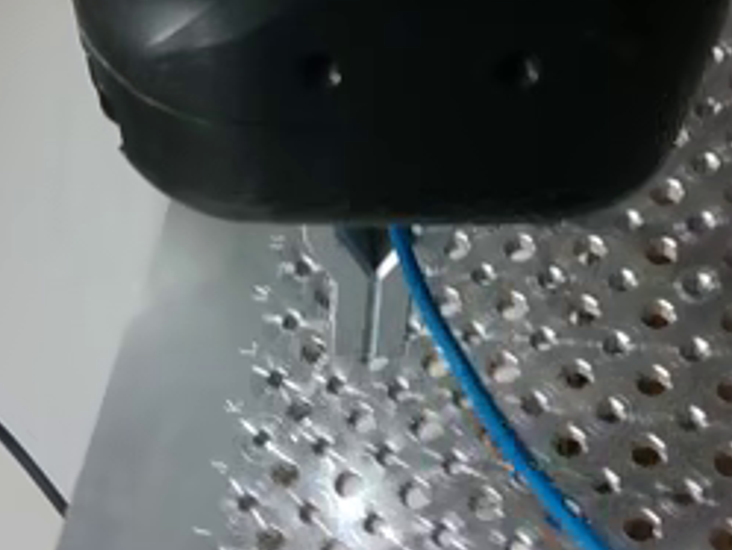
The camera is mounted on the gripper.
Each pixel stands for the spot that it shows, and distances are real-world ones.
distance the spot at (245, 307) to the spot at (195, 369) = 3cm
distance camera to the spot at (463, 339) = 28cm
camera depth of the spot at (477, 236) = 29cm
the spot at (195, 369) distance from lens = 30cm
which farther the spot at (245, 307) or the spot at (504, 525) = The spot at (245, 307)
